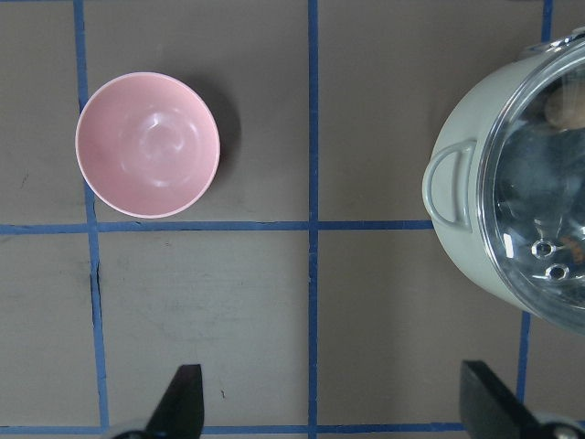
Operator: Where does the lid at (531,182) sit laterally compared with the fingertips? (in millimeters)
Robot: Right: 220 mm
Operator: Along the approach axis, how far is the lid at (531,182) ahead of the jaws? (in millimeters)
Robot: ~263 mm
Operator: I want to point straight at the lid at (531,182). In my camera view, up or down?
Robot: Up
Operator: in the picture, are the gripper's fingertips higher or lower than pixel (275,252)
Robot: Lower
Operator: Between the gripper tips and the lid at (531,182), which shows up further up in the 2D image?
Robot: The lid at (531,182)
